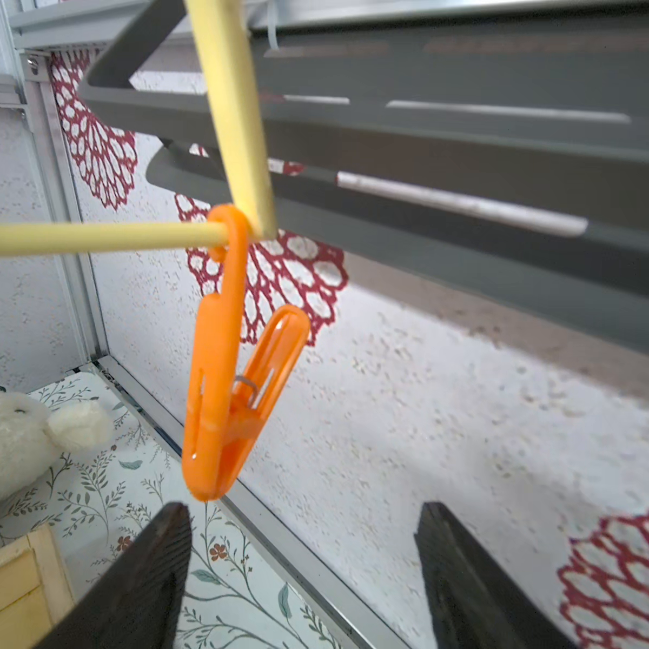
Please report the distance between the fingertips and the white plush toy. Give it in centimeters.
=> 41.2
